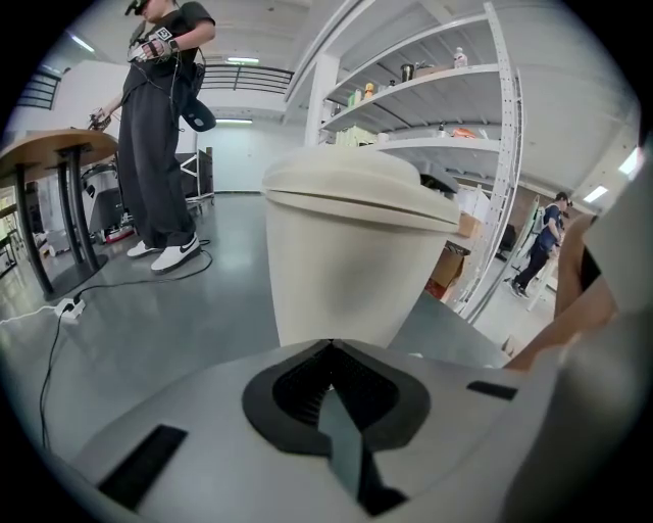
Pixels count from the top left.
Operator: Locate the trash bin and estimate the distance from the camera (metres).
Robot: (351, 255), 0.10 m
Operator: What's the range from the camera to the point at (249, 129), in metres?
Robot: Approx. 3.19 m
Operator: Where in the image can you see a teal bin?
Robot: Not in frame
